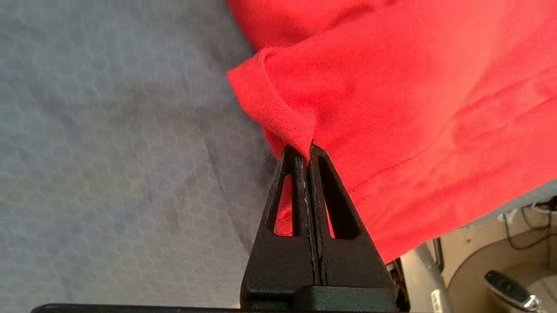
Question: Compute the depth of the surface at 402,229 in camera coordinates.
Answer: 18.2 centimeters

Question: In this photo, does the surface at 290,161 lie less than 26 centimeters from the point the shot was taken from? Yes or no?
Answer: Yes

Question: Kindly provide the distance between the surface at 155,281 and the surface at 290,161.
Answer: 10.9 centimeters

